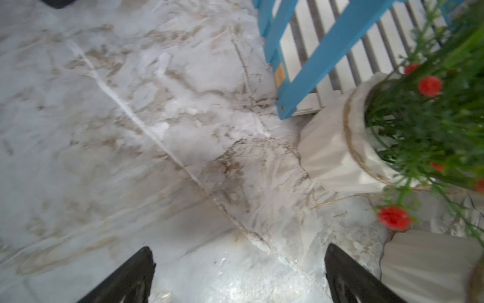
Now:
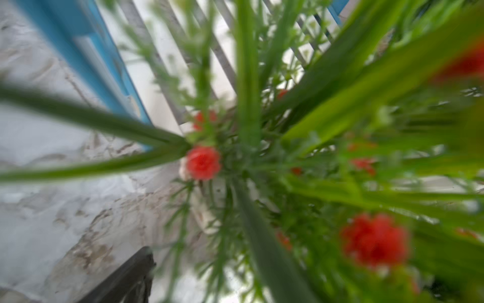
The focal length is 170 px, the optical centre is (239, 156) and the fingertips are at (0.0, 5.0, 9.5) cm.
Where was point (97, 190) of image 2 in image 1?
[240, 124]
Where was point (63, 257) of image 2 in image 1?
[213, 160]
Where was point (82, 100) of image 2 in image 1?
[239, 58]
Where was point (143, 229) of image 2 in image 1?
[264, 162]
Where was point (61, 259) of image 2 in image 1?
[212, 161]
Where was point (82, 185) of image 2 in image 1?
[231, 117]
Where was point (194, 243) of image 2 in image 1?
[297, 186]
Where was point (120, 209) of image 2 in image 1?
[251, 142]
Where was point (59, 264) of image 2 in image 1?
[210, 164]
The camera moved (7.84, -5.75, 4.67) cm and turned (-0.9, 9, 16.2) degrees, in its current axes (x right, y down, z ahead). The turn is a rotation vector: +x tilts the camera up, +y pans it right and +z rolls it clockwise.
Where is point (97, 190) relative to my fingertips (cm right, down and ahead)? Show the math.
Same point in image 1: (240, 124)
Lens distortion: small
With the camera's turn undone = (240, 124) rotated by (0.9, -9, -16.2) degrees = (204, 126)
Disparity in x = 204 - 97 = 107 px
Pixels from centre = 204 - 239 = -35 px
Depth = (focal length * move right - pixels from centre * move ahead) / disparity = (170 * 7.84 - (-35) * 4.67) / 107 = (1332.8 - (-163.45)) / 107 = 1496.25 / 107 = 14.0 cm
Right of the camera ~ -11.7 cm
Down from the camera ~ 2.6 cm
Offset = (right, down, depth) - fingertips = (-11.7, 2.6, 14.0) - (0.0, 5.0, 9.5) = (-11.7, -2.4, 4.5) cm
Would closing now pinch that exact spot? no
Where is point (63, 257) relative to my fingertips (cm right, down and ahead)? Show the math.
Same point in image 1: (213, 160)
Lens distortion: small
With the camera's turn undone = (213, 160) rotated by (0.9, -9, -16.2) degrees = (187, 169)
Disparity in x = 187 - 63 = 124 px
Pixels from centre = 187 - 239 = -52 px
Depth = (focal length * move right - pixels from centre * move ahead) / disparity = (170 * 7.84 - (-52) * 4.67) / 124 = (1332.8 - (-242.84)) / 124 = 1575.64 / 124 = 12.7 cm
Right of the camera ~ -13.2 cm
Down from the camera ~ 7.1 cm
Offset = (right, down, depth) - fingertips = (-13.2, 7.1, 12.7) - (0.0, 5.0, 9.5) = (-13.2, 2.1, 3.2) cm
Would closing now pinch that exact spot? no
